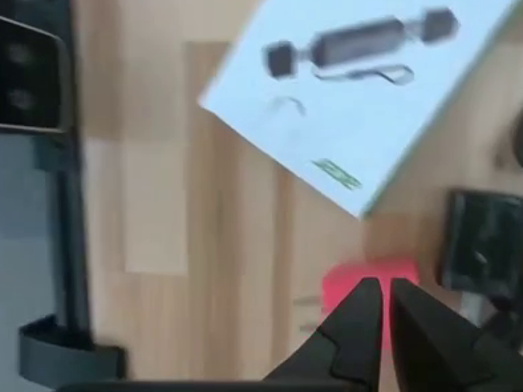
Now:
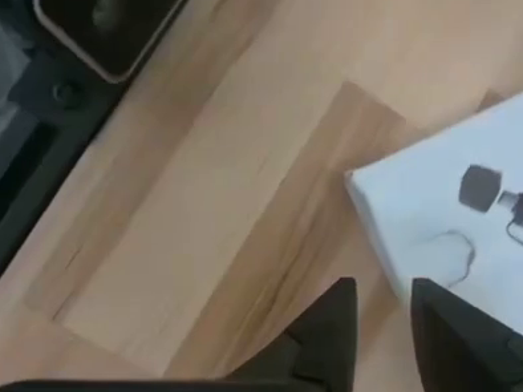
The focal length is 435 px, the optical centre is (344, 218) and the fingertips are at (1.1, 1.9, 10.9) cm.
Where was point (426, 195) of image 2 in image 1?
[252, 87]
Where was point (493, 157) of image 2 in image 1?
[283, 30]
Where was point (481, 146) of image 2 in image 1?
[275, 28]
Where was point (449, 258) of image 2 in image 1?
[286, 116]
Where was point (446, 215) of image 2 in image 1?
[269, 91]
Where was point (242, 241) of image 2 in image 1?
[184, 182]
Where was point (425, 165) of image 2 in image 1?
[239, 67]
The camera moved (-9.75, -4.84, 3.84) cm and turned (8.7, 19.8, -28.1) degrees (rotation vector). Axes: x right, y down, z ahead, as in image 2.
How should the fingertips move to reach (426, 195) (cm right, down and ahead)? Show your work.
In image 1: (252, 87)
Lens distortion: small
Without the rotation = (252, 87) rotated by (-8.7, -19.8, 28.1) degrees = (157, 76)
Disparity in x = 157 - 426 = -269 px
Pixels from centre = 157 - 344 = -187 px
Depth = (focal length * move right - pixels from centre * move ahead) / disparity = (435 * (-9.75) - (-187) * 3.84) / (-269) = (-4241.25 - (-718.08)) / (-269) = -3523.17 / (-269) = 13.1 cm
Right of the camera = (x - centre x) * depth / focal length = (426 - 344) * 13.1 / 435 = 2.5 cm
Down from the camera = (y - centre y) * depth / focal length = (195 - 218) * 13.1 / 435 = -0.7 cm
Offset = (right, down, depth) - fingertips = (2.5, -0.7, 13.1) - (1.1, 1.9, 10.9) = (1.4, -2.6, 2.2) cm
Between the fingers? no
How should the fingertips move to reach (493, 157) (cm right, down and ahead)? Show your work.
In image 1: (283, 30)
Lens distortion: small
Without the rotation = (283, 30) rotated by (-8.7, -19.8, 28.1) degrees = (217, 49)
Disparity in x = 217 - 493 = -276 px
Pixels from centre = 217 - 344 = -127 px
Depth = (focal length * move right - pixels from centre * move ahead) / disparity = (435 * (-9.75) - (-127) * 3.84) / (-276) = (-4241.25 - (-487.68)) / (-276) = -3753.57 / (-276) = 13.6 cm
Right of the camera = (x - centre x) * depth / focal length = (493 - 344) * 13.6 / 435 = 4.7 cm
Down from the camera = (y - centre y) * depth / focal length = (157 - 218) * 13.6 / 435 = -1.9 cm
Offset = (right, down, depth) - fingertips = (4.7, -1.9, 13.6) - (1.1, 1.9, 10.9) = (3.6, -3.8, 2.7) cm
Between the fingers? no
